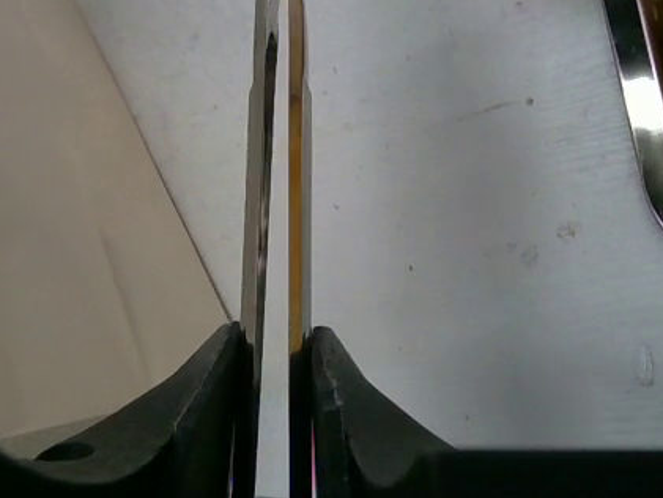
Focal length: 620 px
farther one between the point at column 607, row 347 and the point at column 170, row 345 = The point at column 170, row 345.
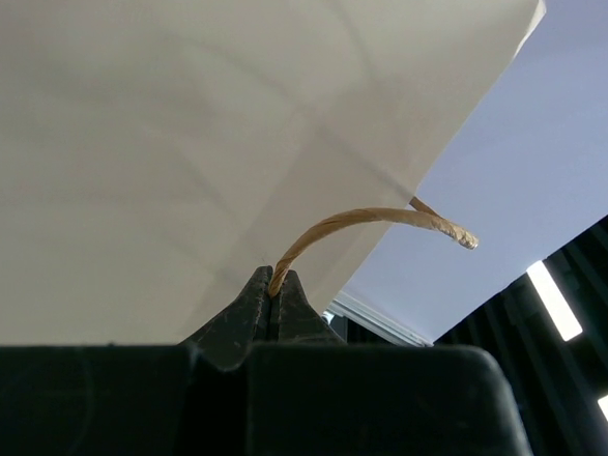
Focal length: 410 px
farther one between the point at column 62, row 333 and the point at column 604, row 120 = The point at column 604, row 120.
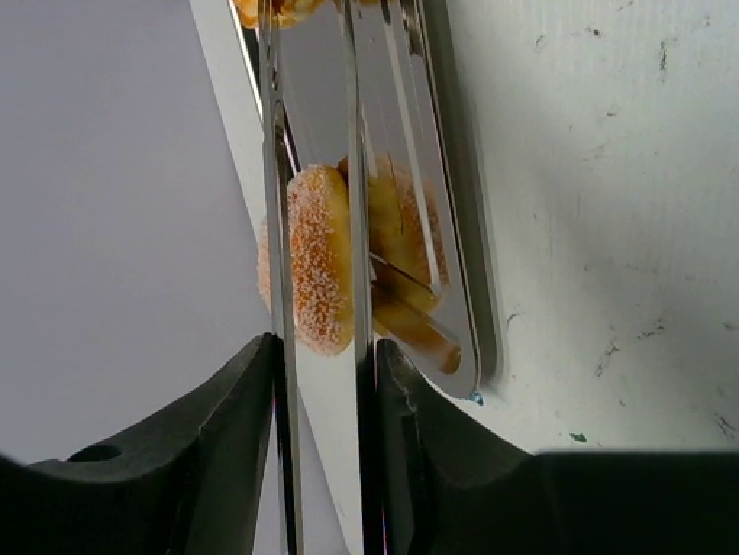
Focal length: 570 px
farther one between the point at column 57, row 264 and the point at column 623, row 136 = The point at column 57, row 264.
